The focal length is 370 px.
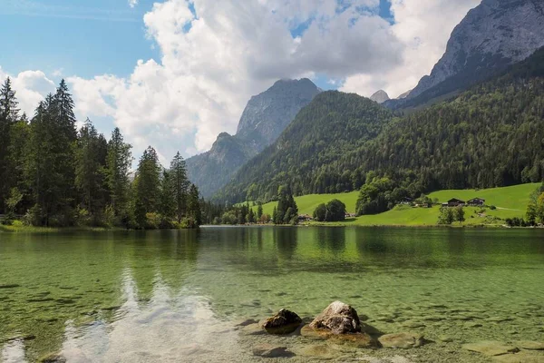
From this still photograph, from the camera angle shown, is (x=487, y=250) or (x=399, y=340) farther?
(x=487, y=250)

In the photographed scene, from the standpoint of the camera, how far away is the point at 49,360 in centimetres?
1238

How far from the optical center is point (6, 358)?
12547mm

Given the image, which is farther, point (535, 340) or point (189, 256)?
point (189, 256)

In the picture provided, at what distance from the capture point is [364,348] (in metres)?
14.2

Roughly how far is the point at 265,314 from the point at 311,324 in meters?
3.42

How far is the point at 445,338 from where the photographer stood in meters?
15.5

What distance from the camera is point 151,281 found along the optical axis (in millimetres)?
28797

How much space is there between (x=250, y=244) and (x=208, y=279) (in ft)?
140

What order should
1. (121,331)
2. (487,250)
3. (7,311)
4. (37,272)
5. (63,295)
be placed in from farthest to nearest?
(487,250) → (37,272) → (63,295) → (7,311) → (121,331)

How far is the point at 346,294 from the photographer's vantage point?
2508 centimetres

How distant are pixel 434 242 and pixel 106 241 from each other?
217 ft

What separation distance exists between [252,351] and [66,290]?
16.9 meters

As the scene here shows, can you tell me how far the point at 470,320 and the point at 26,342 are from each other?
19.9 metres

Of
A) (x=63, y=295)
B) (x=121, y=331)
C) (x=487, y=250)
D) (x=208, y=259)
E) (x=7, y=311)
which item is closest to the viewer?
(x=121, y=331)

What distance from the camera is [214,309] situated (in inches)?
803

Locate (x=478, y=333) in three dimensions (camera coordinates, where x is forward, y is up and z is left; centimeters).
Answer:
(1625, -673, -915)

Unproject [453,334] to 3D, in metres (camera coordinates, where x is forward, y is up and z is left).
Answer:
(16.12, -6.72, -8.00)

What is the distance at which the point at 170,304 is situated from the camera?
843 inches

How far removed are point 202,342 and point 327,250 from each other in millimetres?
48112

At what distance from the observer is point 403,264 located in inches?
1644

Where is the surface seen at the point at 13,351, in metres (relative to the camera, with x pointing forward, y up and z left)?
(13.21, -6.13, 9.33)

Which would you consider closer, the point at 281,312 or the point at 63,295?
the point at 281,312
